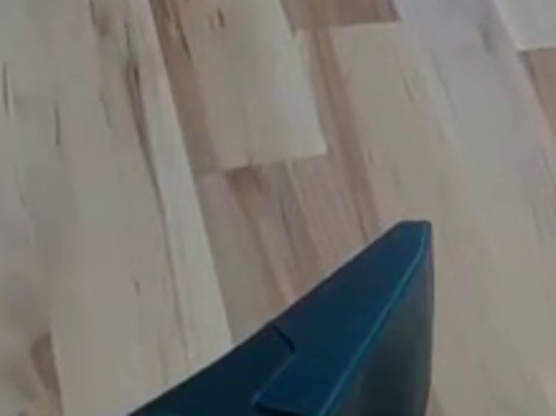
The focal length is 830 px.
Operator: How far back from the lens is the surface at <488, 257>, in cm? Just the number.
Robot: 27.1
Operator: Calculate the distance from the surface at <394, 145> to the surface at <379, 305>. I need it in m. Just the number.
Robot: 0.207
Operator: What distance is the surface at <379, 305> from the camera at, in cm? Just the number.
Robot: 8.0
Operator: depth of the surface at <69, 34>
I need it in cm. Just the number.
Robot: 27.7
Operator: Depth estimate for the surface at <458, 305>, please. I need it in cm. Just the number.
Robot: 26.2
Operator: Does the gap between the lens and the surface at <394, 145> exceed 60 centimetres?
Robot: no
